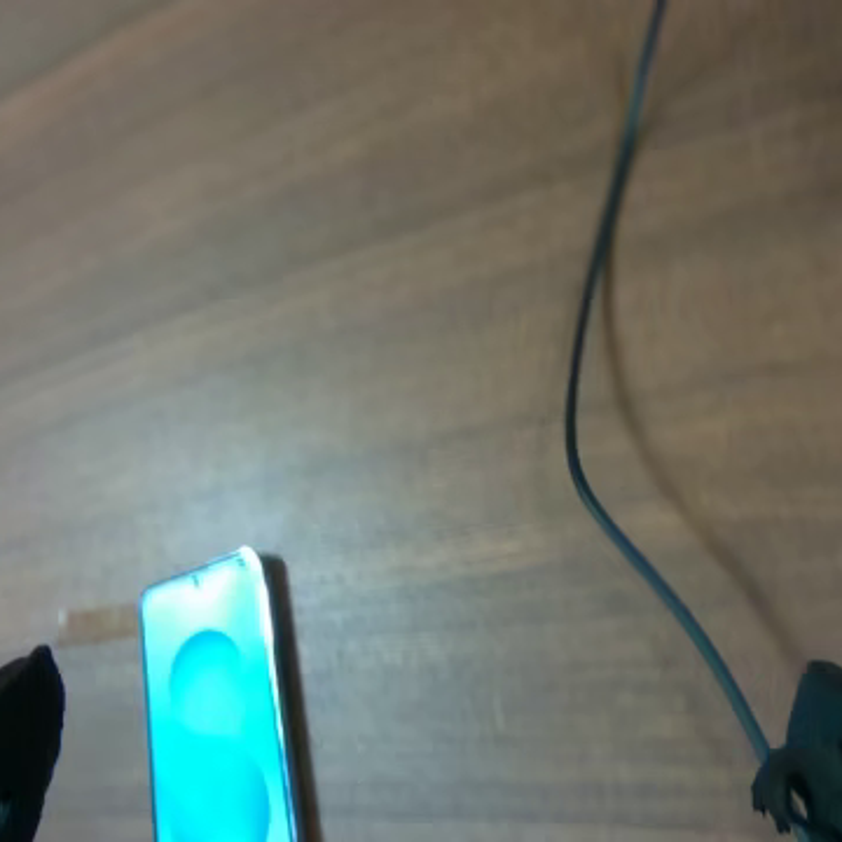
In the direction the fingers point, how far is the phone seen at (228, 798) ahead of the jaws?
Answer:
12.8 centimeters
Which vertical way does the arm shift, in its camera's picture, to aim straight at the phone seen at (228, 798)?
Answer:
down
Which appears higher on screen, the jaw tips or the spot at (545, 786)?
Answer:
the jaw tips
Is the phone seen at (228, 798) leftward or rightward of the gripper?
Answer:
left
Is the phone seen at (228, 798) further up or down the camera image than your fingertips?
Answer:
down
